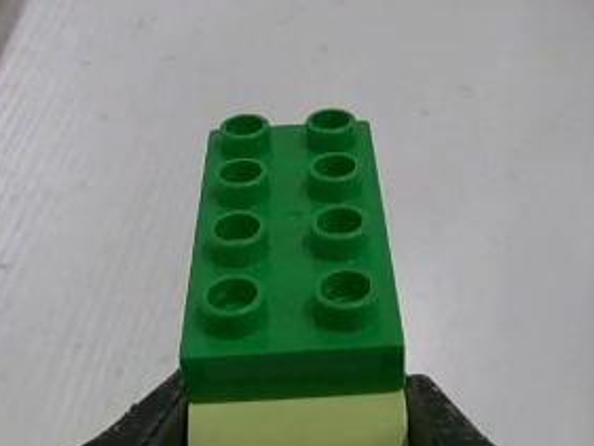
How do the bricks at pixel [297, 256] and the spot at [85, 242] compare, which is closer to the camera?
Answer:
bricks at pixel [297, 256]
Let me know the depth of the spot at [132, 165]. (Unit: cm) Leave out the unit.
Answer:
37.1
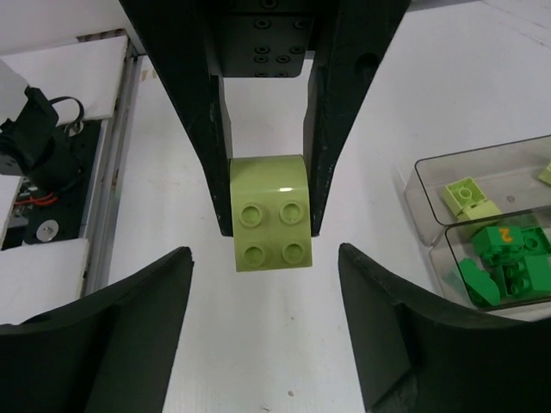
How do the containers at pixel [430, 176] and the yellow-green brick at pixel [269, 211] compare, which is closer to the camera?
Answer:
yellow-green brick
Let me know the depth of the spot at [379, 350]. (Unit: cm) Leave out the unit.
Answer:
9.0
